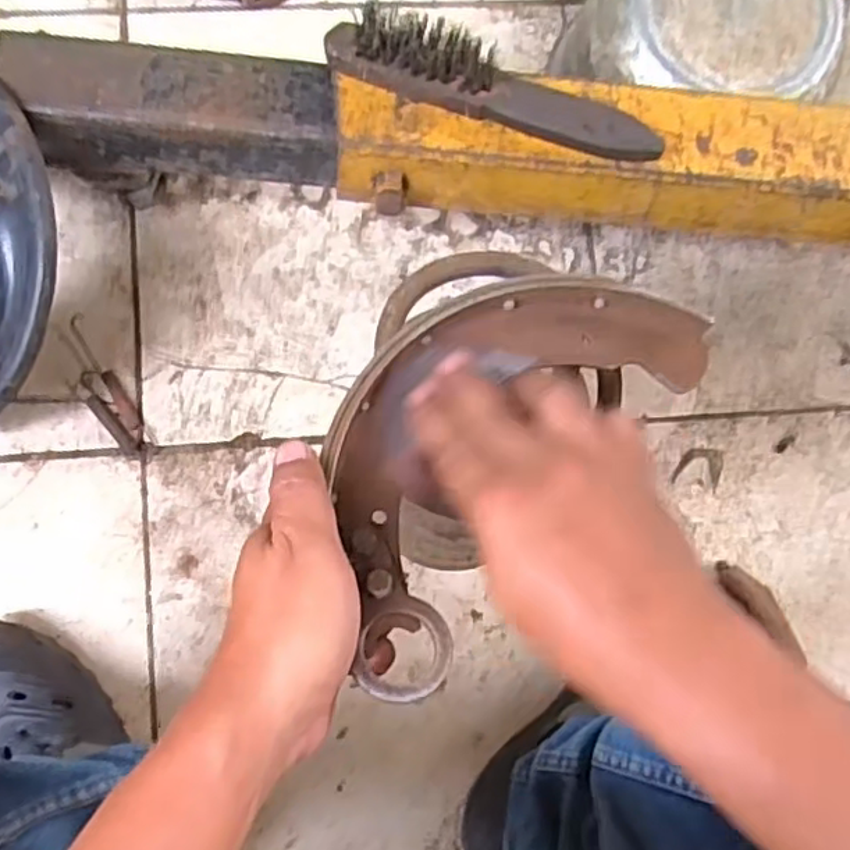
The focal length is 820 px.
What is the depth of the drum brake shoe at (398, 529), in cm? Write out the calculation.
Edge pixels: (680, 305), (356, 685)
Real size across the line of sight: about 22.0 cm
Size in the image = sqrt((680 - 356)^2 + (685 - 305)^2) = 499 px
Distance from the camera = focal length * real size / size in the image = 820 * 22.0 / 499 = 36.2 cm
